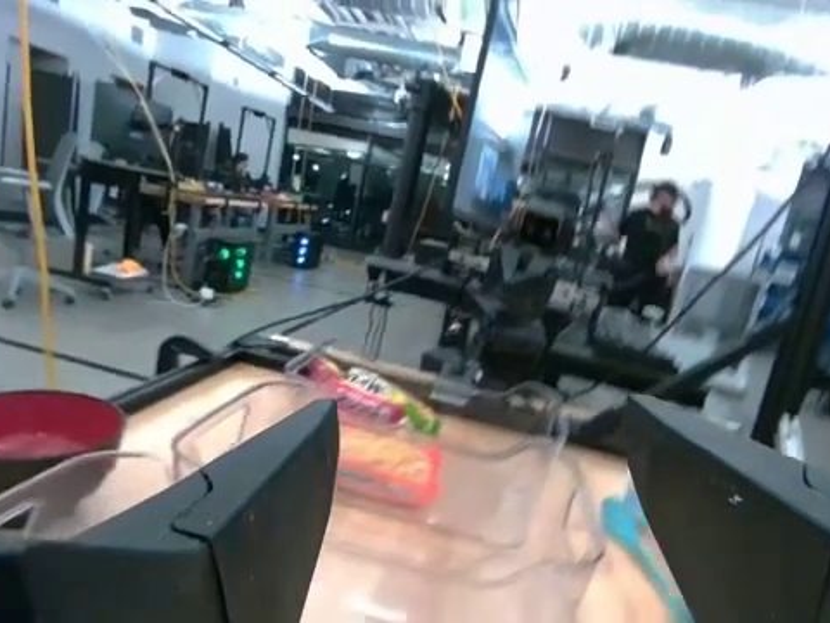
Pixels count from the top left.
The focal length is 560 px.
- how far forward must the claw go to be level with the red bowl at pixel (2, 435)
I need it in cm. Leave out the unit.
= 25.4
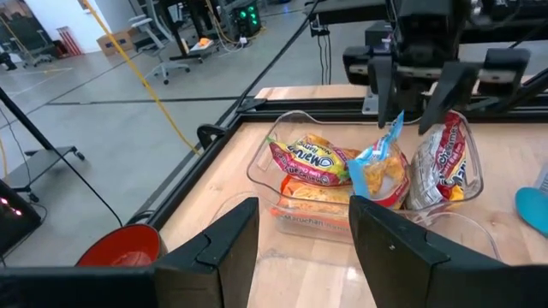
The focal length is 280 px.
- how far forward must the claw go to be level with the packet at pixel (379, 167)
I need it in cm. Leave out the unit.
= 19.4
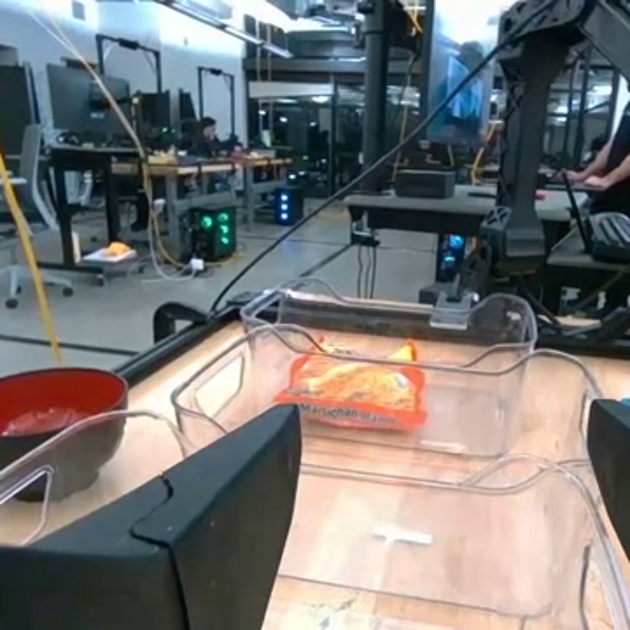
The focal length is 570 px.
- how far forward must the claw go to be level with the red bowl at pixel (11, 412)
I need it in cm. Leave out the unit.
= 27.4
